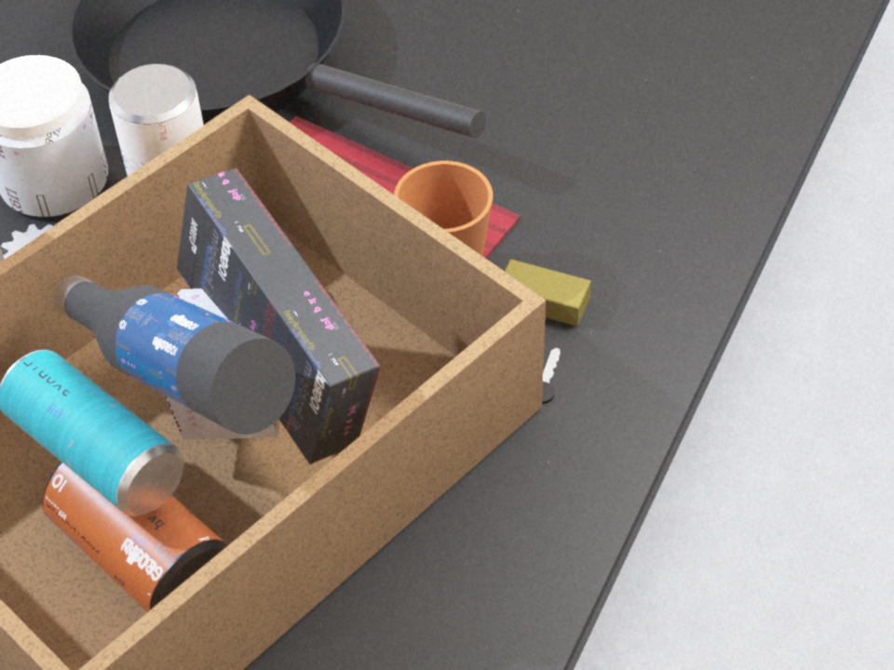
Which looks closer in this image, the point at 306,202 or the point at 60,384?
the point at 60,384

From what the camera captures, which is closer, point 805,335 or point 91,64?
point 91,64

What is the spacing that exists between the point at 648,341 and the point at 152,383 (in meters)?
0.395

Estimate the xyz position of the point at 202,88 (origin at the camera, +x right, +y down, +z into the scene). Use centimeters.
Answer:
(-21.2, -21.4, 140.1)

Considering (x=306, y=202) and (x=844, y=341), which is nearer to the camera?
(x=306, y=202)

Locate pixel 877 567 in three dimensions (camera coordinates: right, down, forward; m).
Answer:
(0.480, 0.259, 1.800)

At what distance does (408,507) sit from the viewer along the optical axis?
1101 millimetres

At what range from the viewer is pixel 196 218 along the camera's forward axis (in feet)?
3.562

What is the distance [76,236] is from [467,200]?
29.2 centimetres

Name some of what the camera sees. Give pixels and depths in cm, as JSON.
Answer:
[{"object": "bottle", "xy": [185, 352], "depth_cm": 97.3}, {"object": "key", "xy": [548, 376], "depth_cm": 119.4}]

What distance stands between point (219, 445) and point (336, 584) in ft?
0.481

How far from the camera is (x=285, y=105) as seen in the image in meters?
1.388

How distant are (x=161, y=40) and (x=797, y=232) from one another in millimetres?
995

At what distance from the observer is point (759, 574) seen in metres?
1.798

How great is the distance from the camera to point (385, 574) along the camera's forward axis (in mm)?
1094

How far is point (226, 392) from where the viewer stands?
95.5 centimetres

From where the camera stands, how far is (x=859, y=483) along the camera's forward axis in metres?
1.871

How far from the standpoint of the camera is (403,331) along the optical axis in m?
1.221
